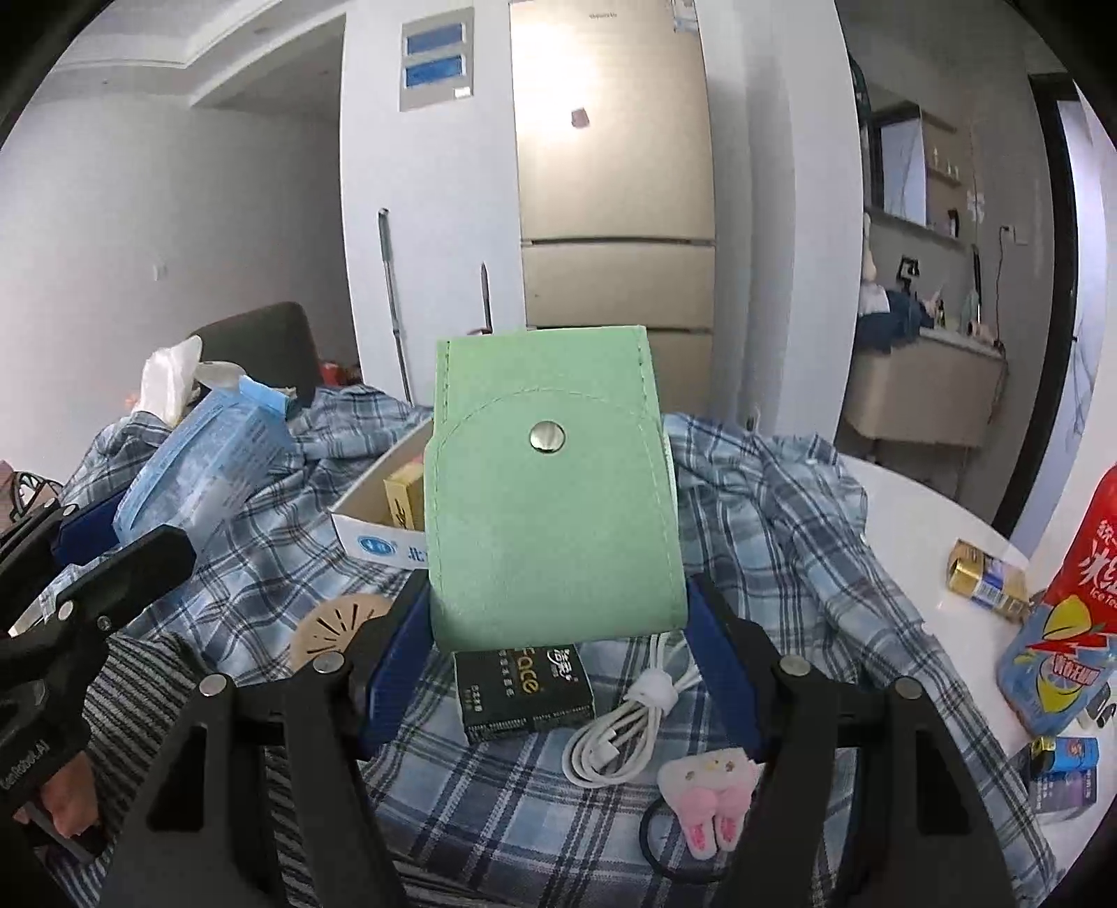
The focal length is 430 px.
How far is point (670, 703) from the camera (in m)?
0.18
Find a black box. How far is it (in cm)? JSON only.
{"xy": [509, 691], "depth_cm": 18.5}
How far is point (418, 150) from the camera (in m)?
1.33
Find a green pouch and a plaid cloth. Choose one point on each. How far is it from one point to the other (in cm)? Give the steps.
Green pouch: at (560, 547), depth ~ 11.2 cm
Plaid cloth: at (769, 515), depth ~ 30.9 cm
Gap in the image plane ~ 16.9 cm
Depth gap = 30.9 - 11.2 = 19.7 cm
Straight-line distance = sqrt(gap in the image plane**2 + depth gap**2) = sqrt(16.9**2 + 19.7**2) = 26.0 cm
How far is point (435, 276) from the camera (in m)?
1.60
